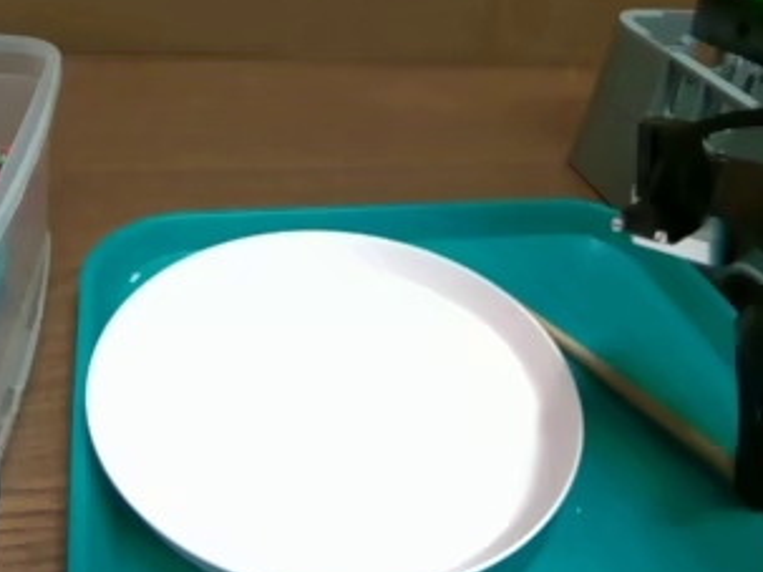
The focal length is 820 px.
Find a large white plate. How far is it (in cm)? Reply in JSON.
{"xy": [333, 414], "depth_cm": 32.0}
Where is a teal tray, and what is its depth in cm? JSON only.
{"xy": [653, 553], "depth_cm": 29.0}
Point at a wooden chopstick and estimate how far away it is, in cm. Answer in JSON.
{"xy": [635, 399], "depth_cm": 35.2}
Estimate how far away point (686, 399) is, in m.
0.36
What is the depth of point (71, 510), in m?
0.26
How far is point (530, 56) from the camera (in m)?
0.69
